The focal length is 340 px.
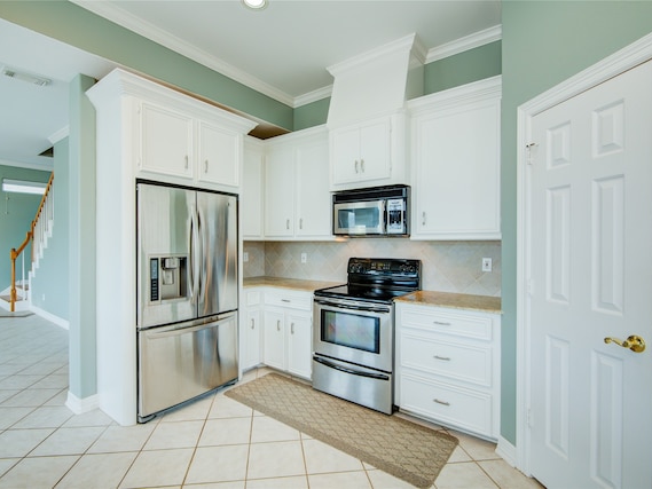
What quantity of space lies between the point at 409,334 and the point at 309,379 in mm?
1147

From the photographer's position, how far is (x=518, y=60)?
81.0 inches

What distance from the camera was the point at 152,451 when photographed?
2.10m

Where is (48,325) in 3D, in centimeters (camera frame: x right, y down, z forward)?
(-432, 127, 506)

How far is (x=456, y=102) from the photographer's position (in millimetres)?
2639

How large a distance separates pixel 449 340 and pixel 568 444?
0.81 meters

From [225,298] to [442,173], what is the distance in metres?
2.13

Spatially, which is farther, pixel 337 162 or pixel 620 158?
pixel 337 162

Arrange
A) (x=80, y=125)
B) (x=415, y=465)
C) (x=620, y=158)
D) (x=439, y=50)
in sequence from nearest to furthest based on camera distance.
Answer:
(x=620, y=158)
(x=415, y=465)
(x=80, y=125)
(x=439, y=50)

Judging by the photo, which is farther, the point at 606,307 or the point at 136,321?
the point at 136,321

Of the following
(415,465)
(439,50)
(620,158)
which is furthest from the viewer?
(439,50)

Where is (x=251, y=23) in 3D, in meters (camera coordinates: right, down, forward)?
(-0.58, -1.71, 2.58)

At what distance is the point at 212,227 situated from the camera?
285 cm

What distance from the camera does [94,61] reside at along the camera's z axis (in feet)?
7.78

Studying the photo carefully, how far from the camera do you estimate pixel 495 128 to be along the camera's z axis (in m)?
2.51

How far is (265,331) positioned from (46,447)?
6.03 feet

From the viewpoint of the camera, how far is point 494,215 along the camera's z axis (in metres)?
2.53

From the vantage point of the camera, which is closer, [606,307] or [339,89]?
[606,307]

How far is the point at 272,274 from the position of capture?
425cm

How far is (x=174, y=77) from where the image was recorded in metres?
2.81

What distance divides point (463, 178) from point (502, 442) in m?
1.81

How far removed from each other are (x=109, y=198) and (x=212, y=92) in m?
1.40

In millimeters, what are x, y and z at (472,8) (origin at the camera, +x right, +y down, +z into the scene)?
(1054, -1708, 2499)
